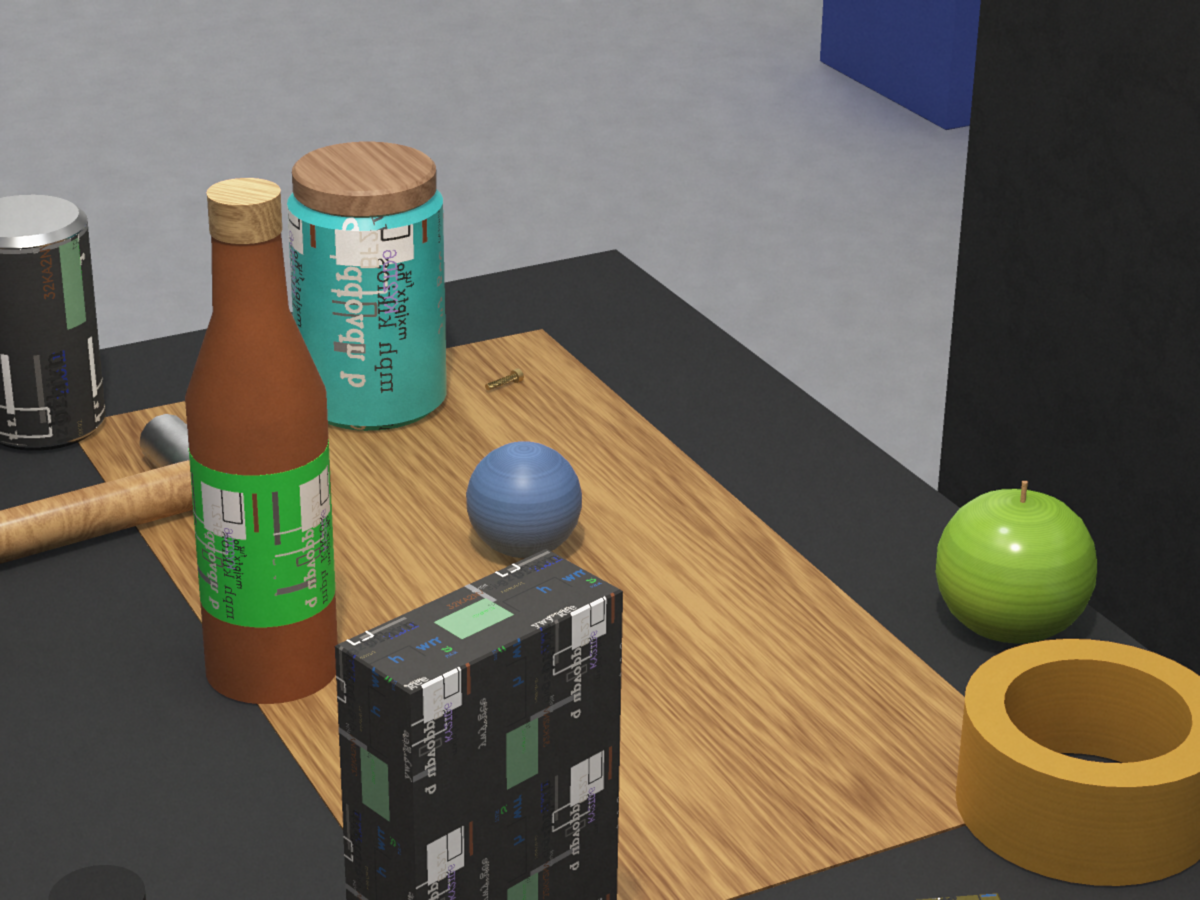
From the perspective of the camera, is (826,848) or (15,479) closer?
(826,848)

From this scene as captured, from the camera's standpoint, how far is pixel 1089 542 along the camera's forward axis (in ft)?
3.63

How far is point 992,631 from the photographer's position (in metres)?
1.10

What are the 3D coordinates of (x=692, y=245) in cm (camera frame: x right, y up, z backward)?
(14.6, 32.2, -381.2)

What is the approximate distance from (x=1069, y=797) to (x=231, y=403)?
1.234 ft

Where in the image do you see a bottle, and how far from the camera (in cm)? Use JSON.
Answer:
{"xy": [259, 467], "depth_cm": 101.7}

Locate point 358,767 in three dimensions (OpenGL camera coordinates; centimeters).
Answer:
(-8.1, -10.6, -80.7)

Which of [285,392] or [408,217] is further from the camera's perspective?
[408,217]

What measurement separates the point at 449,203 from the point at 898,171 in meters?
0.77

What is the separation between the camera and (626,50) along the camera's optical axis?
15.290 feet

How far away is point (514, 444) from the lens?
1173 millimetres

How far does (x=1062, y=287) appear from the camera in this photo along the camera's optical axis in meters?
1.59

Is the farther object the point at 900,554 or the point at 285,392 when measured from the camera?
the point at 900,554

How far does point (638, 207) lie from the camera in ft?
12.96

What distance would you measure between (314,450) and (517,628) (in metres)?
0.25

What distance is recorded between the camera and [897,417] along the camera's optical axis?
3290 mm

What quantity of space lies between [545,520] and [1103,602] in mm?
593

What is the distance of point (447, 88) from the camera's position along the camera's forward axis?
175.34 inches
